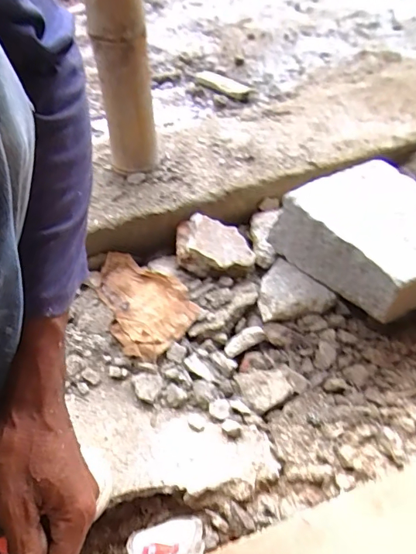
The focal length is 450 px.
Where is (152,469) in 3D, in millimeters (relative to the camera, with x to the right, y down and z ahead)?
(-60, 211, 485)

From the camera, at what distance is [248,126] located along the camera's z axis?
84.7 centimetres

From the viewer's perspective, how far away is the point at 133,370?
59.3 centimetres

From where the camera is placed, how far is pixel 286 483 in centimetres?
49.9

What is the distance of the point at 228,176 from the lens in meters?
0.743

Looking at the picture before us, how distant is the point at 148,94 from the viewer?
65.8 cm

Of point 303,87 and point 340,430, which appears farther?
point 303,87

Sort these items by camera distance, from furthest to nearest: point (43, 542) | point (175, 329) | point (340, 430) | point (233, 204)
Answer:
point (233, 204) > point (175, 329) > point (340, 430) > point (43, 542)

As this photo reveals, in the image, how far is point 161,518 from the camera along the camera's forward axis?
48.1cm

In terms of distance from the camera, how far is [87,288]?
0.678 meters

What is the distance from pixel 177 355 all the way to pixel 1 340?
1.084ft

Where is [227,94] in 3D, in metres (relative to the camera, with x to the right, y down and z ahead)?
(0.040, -0.384, 0.966)

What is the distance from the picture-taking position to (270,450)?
0.513 metres

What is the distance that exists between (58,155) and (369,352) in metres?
0.463

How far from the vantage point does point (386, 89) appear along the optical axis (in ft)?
3.066

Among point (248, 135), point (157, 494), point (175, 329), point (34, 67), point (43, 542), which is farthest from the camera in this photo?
point (248, 135)

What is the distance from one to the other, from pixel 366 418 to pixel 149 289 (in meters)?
0.338

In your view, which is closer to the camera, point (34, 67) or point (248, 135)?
point (34, 67)

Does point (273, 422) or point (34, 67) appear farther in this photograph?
point (273, 422)

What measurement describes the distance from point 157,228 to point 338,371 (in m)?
0.342

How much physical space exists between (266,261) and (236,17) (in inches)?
36.18

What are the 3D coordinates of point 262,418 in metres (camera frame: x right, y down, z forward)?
(0.066, 0.174, 0.549)

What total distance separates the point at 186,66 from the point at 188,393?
0.804 metres
